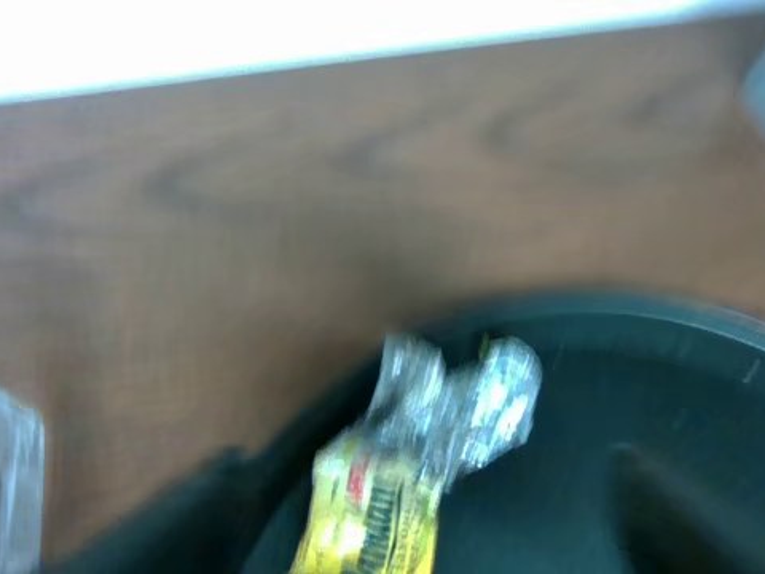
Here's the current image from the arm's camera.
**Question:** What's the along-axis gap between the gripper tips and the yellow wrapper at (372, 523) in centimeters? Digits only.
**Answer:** 5.8

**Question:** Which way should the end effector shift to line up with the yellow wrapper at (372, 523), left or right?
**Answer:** left

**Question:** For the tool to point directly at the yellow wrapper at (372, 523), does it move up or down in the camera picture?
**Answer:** down

